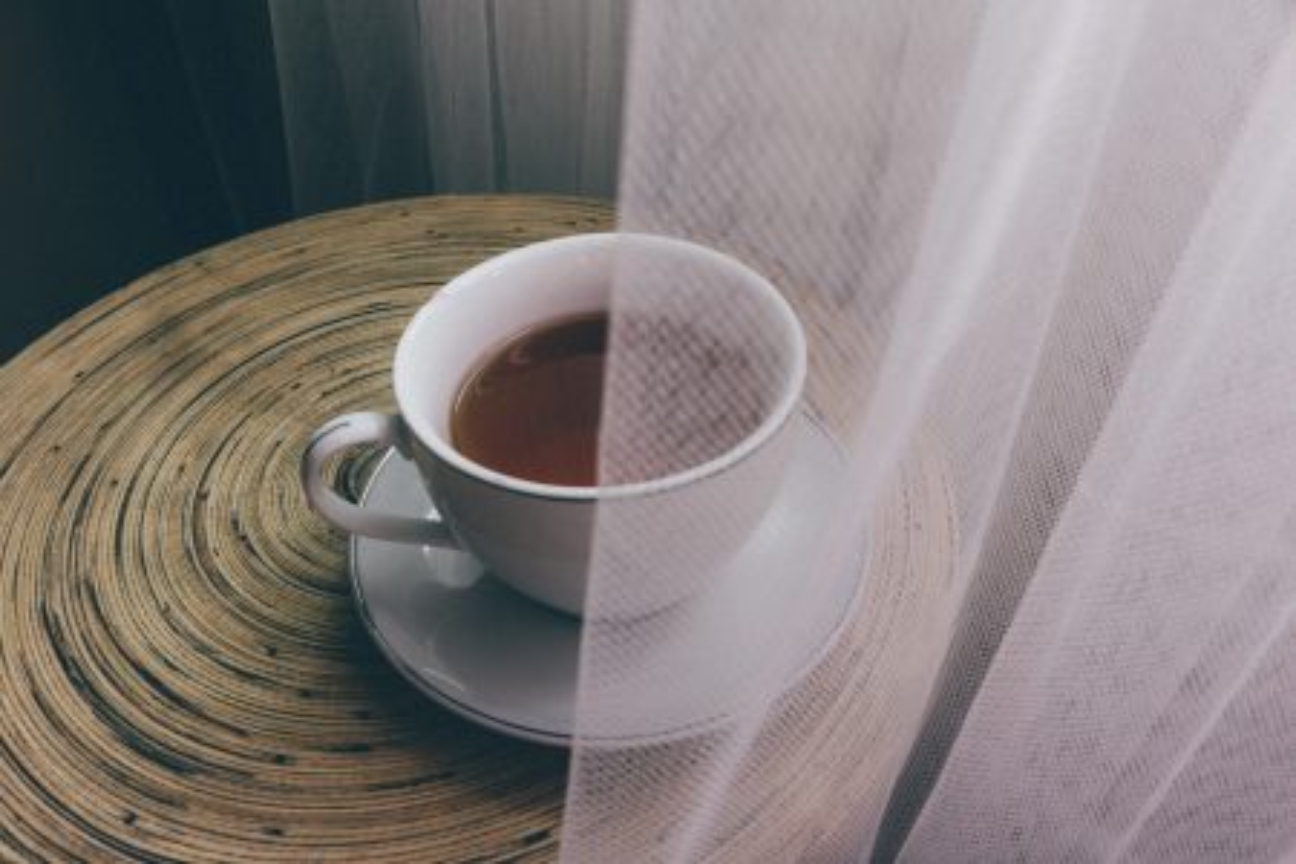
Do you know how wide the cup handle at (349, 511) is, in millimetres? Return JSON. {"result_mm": 28}
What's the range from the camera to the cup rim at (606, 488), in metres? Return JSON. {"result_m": 0.449}
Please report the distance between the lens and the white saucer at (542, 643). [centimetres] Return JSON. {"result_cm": 50.4}
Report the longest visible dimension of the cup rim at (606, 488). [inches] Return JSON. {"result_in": 3.8}
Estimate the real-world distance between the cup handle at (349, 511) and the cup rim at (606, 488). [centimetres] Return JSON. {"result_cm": 9.0}
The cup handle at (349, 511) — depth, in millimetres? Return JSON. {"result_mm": 508}
